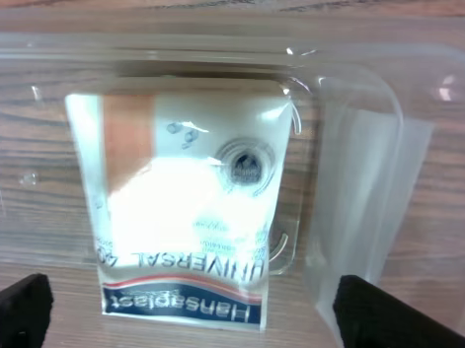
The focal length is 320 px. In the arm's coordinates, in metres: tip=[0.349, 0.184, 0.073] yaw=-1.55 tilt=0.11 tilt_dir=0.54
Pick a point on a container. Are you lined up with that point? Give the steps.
Container: pixel (392, 205)
Where the gripper would land: (193, 237)
Error right in the picture ≈ 0.101 m
Error up in the picture ≈ -0.004 m
Picture right, in the arm's axes = (cos(yaw), sin(yaw)) = (cos(-1.55), sin(-1.55)) = (0.021, -1.000)
Picture up, in the arm's axes = (-sin(yaw), cos(yaw)) = (1.000, 0.021)
Move = error right × picture right + error up × picture up = 0.101 × (0.021, -1.000) + (-0.004) × (1.000, 0.021) = (-0.002, -0.101) m
Target = tip + move = (0.349, 0.184) + (-0.002, -0.101) = (0.347, 0.083) m
Distance to move = √((-0.002)² + (-0.101)²) = 0.101 m
Lined up (within 0.02 m)? 0.101 ≥ 0.02, so no
